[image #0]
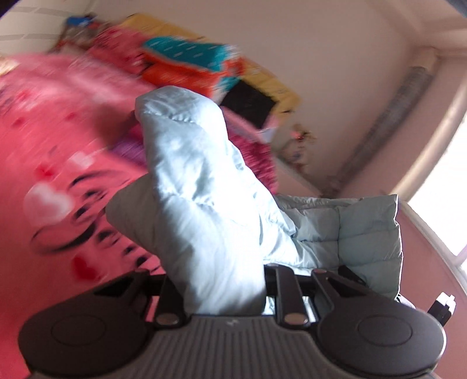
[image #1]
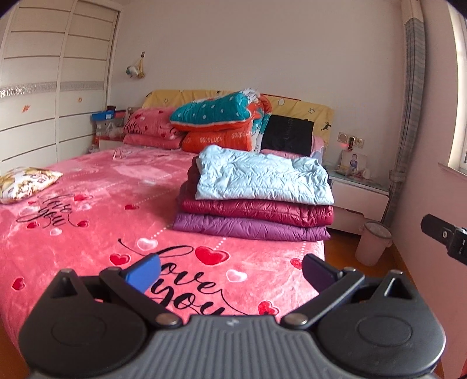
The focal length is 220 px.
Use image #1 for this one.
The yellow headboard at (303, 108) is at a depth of 63 inches.
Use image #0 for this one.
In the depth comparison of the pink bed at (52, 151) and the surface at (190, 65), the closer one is the pink bed at (52, 151).
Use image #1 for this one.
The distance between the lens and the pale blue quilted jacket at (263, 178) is 24 inches.
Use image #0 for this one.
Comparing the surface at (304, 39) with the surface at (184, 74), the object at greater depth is the surface at (304, 39).
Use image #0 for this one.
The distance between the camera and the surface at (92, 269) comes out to 10 inches.
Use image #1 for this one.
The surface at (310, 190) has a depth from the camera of 25 inches.
